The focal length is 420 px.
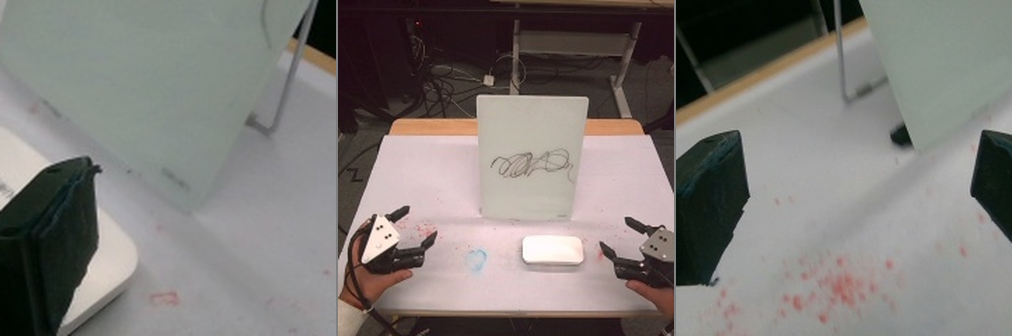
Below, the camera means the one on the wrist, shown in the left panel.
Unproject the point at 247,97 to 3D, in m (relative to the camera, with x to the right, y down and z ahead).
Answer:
(0.043, -0.038, 0.226)

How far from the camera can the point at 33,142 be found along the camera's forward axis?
0.280 metres

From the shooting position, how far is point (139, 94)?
0.268 m

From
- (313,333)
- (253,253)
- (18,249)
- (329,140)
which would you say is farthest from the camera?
(329,140)

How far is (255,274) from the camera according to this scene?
231mm

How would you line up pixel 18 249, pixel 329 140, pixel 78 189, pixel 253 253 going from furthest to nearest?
pixel 329 140
pixel 253 253
pixel 78 189
pixel 18 249

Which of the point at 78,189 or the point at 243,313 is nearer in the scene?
the point at 78,189

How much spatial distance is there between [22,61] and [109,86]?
90 millimetres

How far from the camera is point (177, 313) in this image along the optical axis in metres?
0.206

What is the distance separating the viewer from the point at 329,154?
0.334 metres

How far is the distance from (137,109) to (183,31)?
0.057 metres

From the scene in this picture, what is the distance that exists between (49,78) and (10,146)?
0.308 feet

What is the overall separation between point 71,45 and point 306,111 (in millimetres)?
212

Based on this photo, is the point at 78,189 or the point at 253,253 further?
the point at 253,253

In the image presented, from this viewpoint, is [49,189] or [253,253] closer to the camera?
[49,189]

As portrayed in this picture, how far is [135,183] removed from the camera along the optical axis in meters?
0.268

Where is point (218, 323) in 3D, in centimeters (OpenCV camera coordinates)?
(2.5, 7.6, 20.5)

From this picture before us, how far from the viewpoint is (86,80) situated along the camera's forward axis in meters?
0.292

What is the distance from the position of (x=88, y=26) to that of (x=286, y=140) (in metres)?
0.173

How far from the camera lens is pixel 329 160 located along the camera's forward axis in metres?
0.328

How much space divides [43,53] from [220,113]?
0.150 meters

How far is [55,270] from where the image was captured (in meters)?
0.076

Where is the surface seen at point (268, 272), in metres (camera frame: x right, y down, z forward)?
(0.057, 0.059, 0.234)
